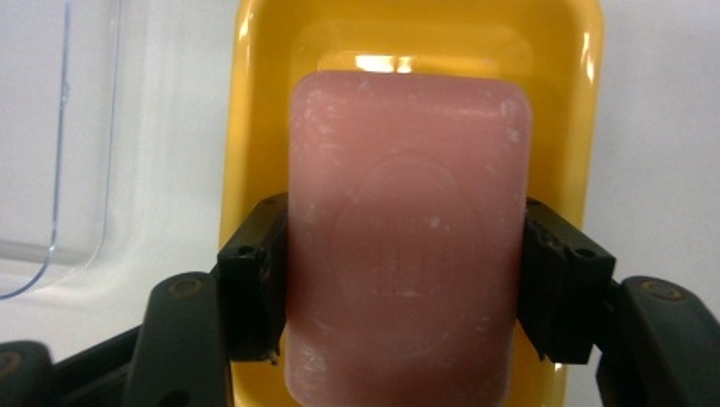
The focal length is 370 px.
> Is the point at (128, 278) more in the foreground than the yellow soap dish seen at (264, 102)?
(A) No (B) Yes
A
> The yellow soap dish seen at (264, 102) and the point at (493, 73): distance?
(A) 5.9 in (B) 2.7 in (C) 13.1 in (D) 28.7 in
B
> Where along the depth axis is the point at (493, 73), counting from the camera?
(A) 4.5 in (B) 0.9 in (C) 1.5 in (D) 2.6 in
A
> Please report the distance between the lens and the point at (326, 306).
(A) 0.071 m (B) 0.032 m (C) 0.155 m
A
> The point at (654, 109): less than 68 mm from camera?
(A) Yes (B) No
B
